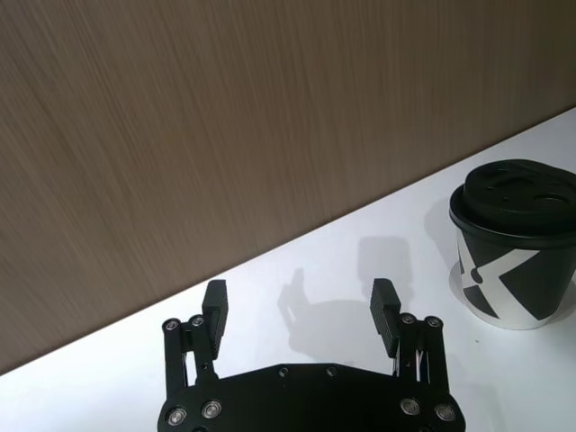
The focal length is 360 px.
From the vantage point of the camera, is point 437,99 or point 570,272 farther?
point 437,99

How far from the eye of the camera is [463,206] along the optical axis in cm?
24.9

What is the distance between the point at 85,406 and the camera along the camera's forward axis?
0.29m

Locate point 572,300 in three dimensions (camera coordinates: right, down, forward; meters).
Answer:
(0.231, 0.067, 0.283)

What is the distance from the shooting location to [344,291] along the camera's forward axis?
1.129ft

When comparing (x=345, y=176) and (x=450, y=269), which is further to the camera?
(x=345, y=176)

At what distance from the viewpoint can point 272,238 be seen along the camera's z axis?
435 millimetres

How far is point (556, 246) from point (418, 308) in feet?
0.41

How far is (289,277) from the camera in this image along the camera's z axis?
14.89 inches

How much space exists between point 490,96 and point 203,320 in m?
0.54

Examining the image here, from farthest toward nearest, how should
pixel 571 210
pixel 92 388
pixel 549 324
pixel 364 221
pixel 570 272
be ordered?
pixel 364 221 > pixel 92 388 > pixel 549 324 > pixel 570 272 > pixel 571 210

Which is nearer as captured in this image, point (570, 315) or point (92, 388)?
point (570, 315)

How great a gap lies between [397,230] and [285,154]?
0.16 metres

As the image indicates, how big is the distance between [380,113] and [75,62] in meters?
0.32

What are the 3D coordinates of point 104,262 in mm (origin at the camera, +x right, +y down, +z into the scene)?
(-183, 45, 354)

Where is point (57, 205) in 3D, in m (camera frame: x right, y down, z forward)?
(-0.207, -0.011, 0.315)

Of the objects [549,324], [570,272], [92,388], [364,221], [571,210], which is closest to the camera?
[571,210]

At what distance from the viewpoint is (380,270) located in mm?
359

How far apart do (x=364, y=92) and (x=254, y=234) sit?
210mm

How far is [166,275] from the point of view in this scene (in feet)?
1.28

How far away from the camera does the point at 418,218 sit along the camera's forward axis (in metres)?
0.42

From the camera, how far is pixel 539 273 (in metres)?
0.23

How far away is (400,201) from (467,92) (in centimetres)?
18.4
